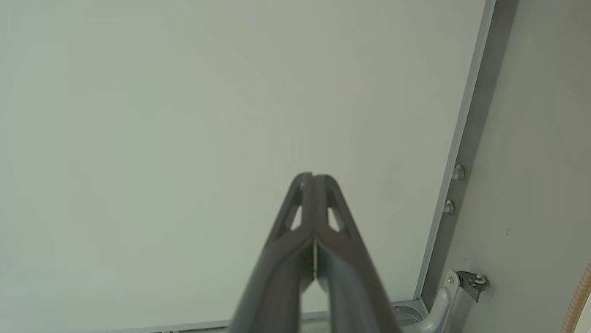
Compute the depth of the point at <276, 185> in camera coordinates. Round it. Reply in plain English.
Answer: The point at <276, 185> appears at a camera distance of 75 centimetres.
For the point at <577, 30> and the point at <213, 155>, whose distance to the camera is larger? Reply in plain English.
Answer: Checking the point at <577, 30> against the point at <213, 155>, the farther from the camera turns out to be the point at <213, 155>.
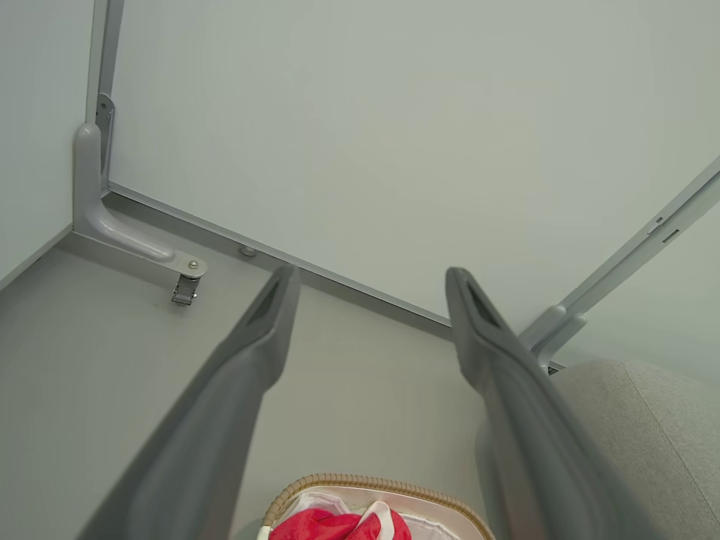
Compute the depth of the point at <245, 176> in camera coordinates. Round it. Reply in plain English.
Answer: The point at <245, 176> appears at a camera distance of 62 centimetres.
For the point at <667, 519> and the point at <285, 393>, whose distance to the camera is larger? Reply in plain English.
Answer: Checking the point at <667, 519> against the point at <285, 393>, the farther from the camera turns out to be the point at <285, 393>.
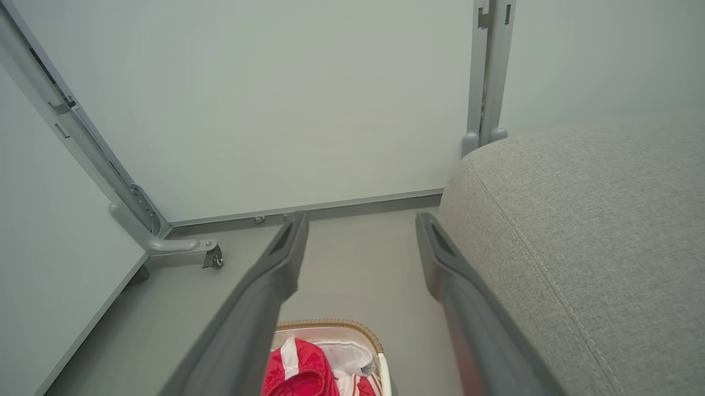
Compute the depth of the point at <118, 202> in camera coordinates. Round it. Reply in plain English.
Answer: The point at <118, 202> appears at a camera distance of 65 centimetres.
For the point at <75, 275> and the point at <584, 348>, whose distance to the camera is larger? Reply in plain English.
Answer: Checking the point at <75, 275> against the point at <584, 348>, the farther from the camera turns out to be the point at <75, 275>.
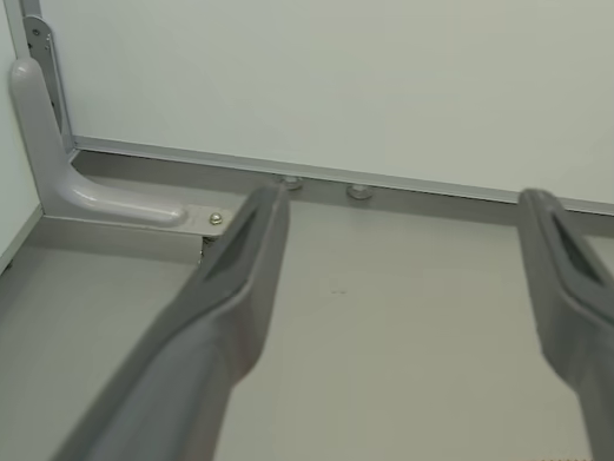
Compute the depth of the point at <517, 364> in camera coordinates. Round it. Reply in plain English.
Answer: The point at <517, 364> appears at a camera distance of 63 centimetres.
